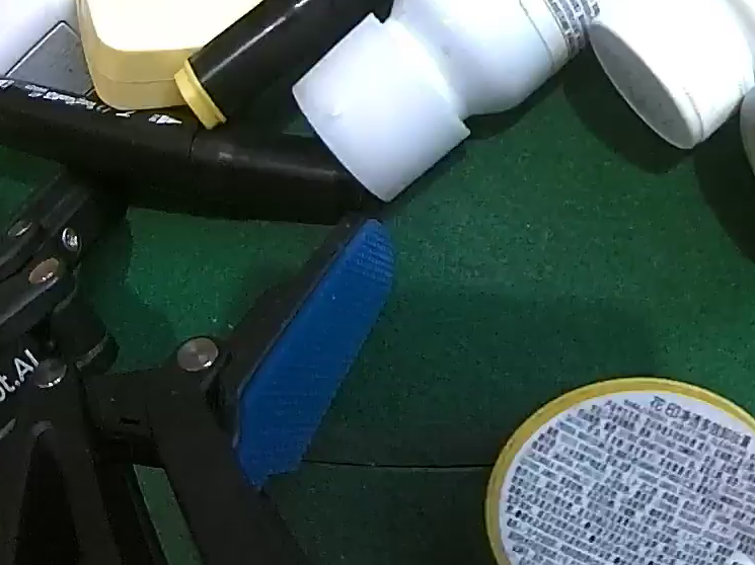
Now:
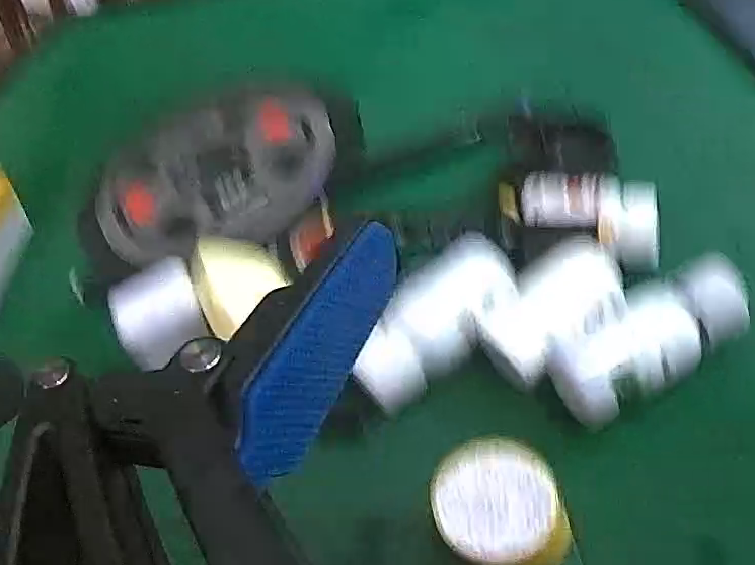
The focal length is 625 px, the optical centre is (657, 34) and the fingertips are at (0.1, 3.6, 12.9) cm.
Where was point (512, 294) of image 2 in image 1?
out of view
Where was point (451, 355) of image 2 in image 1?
[524, 76]
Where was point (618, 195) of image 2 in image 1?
out of view
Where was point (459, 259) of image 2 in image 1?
out of view
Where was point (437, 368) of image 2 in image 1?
[496, 97]
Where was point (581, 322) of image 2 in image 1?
out of view
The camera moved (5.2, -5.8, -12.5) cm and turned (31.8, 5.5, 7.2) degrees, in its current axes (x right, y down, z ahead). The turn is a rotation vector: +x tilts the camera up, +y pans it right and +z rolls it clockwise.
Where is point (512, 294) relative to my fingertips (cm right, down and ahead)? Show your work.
In image 1: out of view, so can't triangulate
Depth by eye ≈ 23.5 cm
Right of the camera ≈ -6.0 cm
Down from the camera ≈ 10.7 cm
From the fingertips = (right, down, depth) − fingertips = (-6.0, 10.7, 23.5) − (0.1, 3.6, 12.9) = (-6.1, 7.1, 10.6) cm
If I closed now, would that point be between the fingertips? no
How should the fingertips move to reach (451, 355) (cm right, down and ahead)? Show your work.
In image 1: (524, 76)
Lens distortion: too large to triangulate
Depth by eye ≈ 22.0 cm
Right of the camera ≈ -8.4 cm
Down from the camera ≈ 13.1 cm
From the fingertips = (right, down, depth) − fingertips = (-8.4, 13.1, 22.0) − (0.1, 3.6, 12.9) = (-8.5, 9.5, 9.1) cm
If I closed now, would that point be between the fingertips? no
